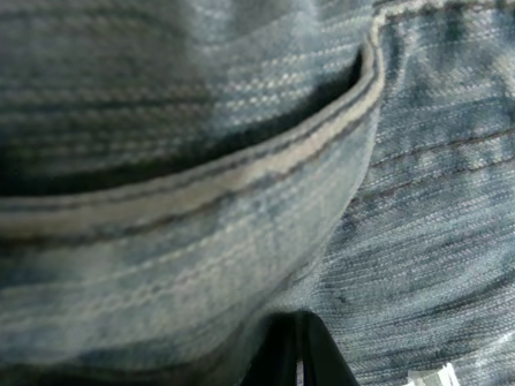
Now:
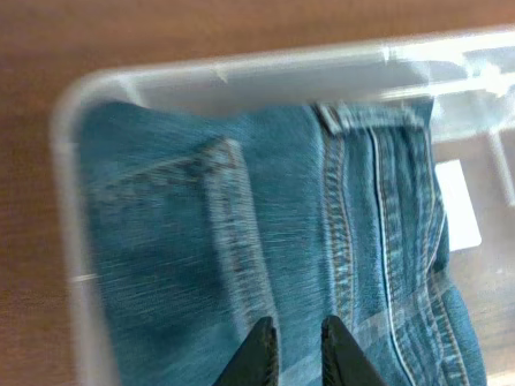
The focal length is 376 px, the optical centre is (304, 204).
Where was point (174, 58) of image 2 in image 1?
out of view
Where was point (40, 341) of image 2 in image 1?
out of view
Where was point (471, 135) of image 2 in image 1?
out of view
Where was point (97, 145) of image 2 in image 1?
out of view
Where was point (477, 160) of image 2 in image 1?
out of view
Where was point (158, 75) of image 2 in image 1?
out of view
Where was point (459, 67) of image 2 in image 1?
out of view
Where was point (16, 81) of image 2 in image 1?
out of view
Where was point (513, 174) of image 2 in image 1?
out of view
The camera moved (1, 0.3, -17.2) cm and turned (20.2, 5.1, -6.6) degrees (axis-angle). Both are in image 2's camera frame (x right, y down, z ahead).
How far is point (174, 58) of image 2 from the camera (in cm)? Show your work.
In image 1: out of view, so can't triangulate
Estimated depth ≈ 32.3 cm
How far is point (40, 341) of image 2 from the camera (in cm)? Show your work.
In image 1: out of view, so can't triangulate
Estimated depth ≈ 27.1 cm
